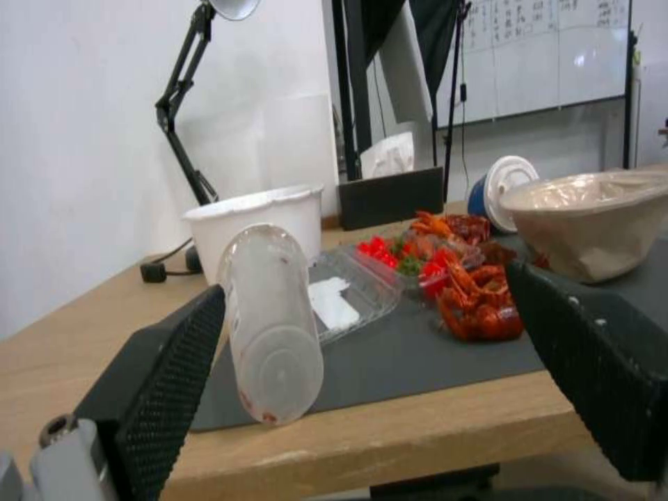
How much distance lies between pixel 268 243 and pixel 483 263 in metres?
0.224

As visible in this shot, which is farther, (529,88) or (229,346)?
(529,88)

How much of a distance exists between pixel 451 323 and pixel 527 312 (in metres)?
0.188

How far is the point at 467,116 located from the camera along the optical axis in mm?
2565

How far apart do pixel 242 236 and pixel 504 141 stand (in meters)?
3.164

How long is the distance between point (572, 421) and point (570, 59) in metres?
3.047

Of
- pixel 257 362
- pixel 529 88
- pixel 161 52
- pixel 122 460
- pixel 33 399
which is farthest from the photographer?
pixel 529 88

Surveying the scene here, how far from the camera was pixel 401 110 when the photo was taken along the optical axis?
1.569 meters

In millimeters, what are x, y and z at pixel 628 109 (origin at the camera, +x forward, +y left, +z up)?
(2709, -2331, 905)

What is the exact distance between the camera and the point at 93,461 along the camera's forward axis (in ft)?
0.195

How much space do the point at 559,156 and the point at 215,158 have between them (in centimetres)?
320.1

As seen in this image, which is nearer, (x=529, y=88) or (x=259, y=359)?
(x=259, y=359)

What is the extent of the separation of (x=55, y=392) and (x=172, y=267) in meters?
0.391

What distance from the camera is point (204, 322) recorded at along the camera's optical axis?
0.101 meters

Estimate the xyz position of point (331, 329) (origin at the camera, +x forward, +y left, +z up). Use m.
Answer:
(0.320, 0.005, -0.050)

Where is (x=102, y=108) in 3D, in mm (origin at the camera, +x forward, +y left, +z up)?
(777, 549, 265)

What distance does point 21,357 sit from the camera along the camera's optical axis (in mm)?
405

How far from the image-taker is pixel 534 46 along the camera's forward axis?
2.481m

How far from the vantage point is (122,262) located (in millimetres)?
844

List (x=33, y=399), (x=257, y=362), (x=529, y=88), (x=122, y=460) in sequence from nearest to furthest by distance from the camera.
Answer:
(x=122, y=460) < (x=257, y=362) < (x=33, y=399) < (x=529, y=88)

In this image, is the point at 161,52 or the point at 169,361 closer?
the point at 169,361

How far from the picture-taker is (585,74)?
2.538 metres

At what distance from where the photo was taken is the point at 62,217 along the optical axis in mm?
815
